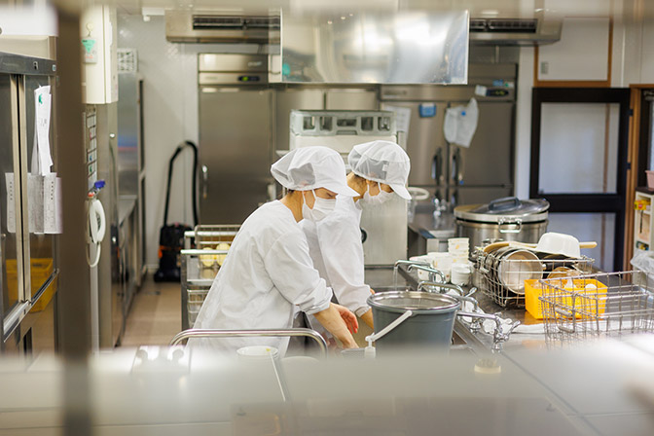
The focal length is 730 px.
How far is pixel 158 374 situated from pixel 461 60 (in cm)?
358

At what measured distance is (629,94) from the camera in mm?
6430

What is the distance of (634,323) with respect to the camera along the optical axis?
7.48 ft

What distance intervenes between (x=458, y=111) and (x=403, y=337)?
5113 mm

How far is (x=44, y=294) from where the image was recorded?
282 centimetres

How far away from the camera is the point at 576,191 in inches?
261

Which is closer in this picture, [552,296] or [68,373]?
[68,373]

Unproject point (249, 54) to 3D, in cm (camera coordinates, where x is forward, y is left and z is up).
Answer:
(639, 68, 143)

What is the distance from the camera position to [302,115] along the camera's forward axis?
379 cm

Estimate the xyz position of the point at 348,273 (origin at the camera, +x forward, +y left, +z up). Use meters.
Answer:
(2.89, -0.09, -0.22)

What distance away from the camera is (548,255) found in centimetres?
290

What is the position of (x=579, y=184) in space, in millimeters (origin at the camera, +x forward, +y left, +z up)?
(6613, -2293, 305)

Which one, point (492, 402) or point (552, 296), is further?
point (552, 296)

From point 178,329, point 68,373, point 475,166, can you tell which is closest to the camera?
point 68,373

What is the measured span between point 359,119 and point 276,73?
647mm

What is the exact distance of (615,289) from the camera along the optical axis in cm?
297

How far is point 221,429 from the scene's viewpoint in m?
0.49

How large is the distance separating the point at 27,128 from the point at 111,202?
60.8 inches

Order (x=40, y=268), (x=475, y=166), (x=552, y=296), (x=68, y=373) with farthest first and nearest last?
(x=475, y=166) > (x=40, y=268) > (x=552, y=296) > (x=68, y=373)

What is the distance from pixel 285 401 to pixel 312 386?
0.02 m

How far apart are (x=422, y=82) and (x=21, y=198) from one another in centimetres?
217

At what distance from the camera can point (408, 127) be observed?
6.40m

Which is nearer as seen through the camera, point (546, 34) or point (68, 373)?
point (68, 373)
